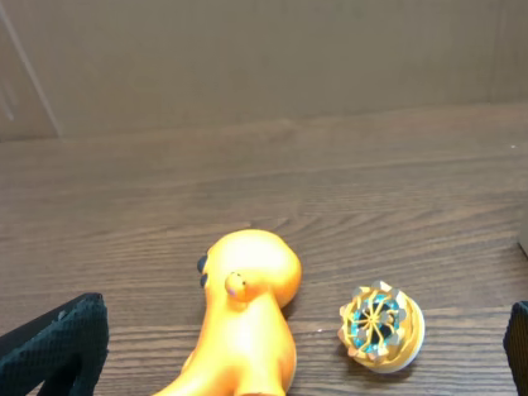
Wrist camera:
> is the dinosaur at (x=245, y=308) left of the jaws
yes
> How far forward is the dinosaur at (x=245, y=308), measured from the fingertips along where the gripper points? Roughly is fine.
10 cm
